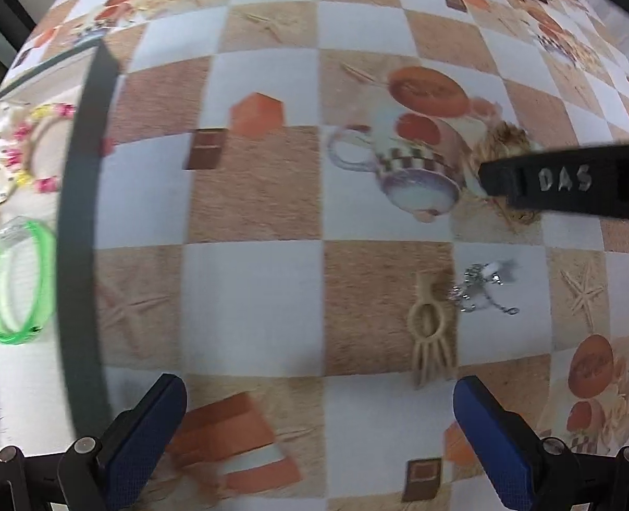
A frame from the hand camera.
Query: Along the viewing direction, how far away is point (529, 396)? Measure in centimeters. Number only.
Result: 13.7
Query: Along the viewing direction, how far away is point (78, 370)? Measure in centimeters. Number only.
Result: 11.1
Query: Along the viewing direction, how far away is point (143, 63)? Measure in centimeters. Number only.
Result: 17.3
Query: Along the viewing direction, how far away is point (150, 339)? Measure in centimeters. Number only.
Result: 13.8
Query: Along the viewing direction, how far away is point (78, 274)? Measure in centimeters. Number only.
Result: 12.6
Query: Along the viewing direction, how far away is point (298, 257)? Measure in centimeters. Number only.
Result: 14.8
